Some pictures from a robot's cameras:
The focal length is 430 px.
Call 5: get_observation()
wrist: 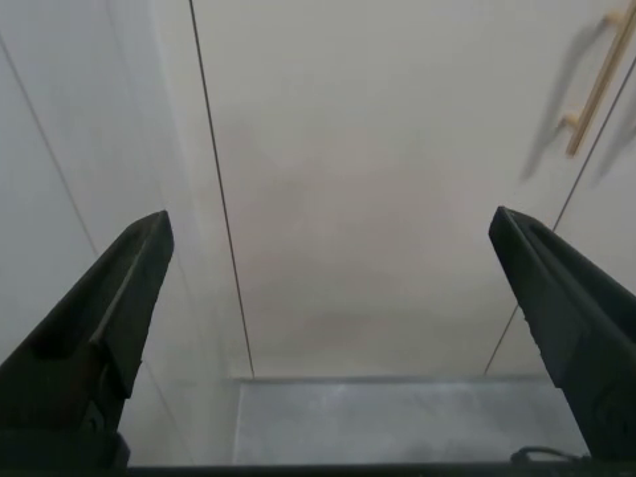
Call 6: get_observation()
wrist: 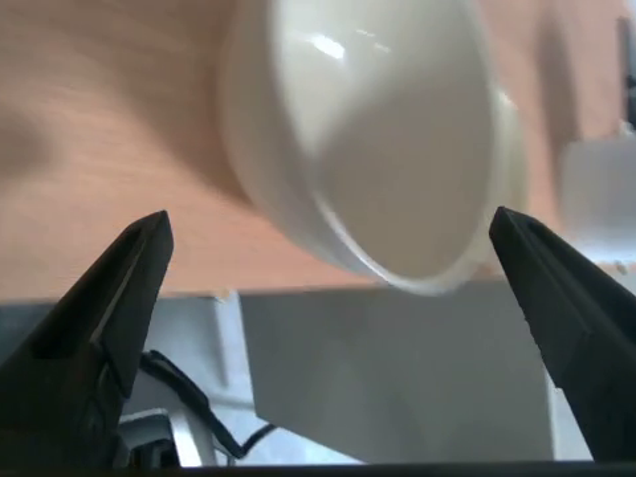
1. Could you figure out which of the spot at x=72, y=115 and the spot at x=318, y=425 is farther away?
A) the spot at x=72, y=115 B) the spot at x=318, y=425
B
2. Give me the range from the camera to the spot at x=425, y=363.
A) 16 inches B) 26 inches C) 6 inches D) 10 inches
B
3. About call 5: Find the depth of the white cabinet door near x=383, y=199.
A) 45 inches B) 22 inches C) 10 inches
B
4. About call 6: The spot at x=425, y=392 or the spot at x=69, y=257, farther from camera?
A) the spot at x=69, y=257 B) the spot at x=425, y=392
B
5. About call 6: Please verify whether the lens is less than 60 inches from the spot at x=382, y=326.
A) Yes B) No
A
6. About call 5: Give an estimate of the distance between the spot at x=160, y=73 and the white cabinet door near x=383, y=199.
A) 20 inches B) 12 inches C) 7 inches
B
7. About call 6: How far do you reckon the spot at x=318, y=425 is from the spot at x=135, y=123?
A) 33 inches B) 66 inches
A
